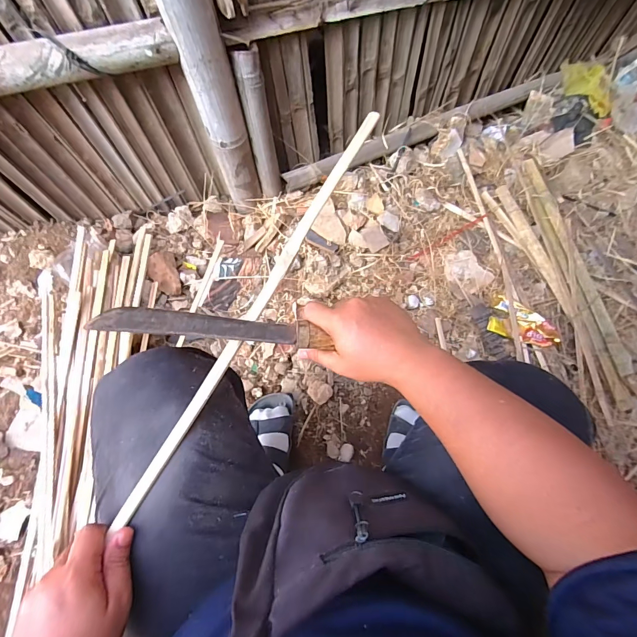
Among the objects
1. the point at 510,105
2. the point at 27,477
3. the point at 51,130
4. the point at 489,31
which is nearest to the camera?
the point at 51,130

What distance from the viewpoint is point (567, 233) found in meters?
0.841

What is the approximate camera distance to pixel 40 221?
0.793 m

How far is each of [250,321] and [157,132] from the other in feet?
1.811

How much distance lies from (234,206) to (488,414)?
2.567ft

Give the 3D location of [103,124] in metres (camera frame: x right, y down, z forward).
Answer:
(-0.400, -0.361, 0.668)

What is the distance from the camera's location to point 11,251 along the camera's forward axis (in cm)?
78.5

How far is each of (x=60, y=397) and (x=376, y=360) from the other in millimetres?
649

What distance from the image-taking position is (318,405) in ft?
2.573

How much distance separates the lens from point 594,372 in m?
0.758

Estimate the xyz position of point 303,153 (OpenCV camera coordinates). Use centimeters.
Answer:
(-3.5, -39.5, 86.1)

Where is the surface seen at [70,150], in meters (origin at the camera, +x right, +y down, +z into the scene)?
(-0.480, -0.324, 0.696)

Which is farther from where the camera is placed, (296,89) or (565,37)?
(565,37)

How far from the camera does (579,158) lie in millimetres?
951

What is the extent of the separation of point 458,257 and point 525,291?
0.555 feet

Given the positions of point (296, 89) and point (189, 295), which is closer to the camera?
point (296, 89)

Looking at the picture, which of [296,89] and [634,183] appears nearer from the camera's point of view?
[296,89]

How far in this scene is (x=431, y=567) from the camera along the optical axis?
10.45 inches

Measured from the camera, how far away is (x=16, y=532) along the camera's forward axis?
70.0 centimetres

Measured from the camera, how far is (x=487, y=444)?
0.992 ft

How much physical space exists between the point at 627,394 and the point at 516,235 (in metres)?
0.414

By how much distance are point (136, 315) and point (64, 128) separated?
0.517 meters

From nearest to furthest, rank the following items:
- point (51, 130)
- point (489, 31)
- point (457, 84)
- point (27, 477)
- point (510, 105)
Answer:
point (51, 130)
point (27, 477)
point (489, 31)
point (457, 84)
point (510, 105)
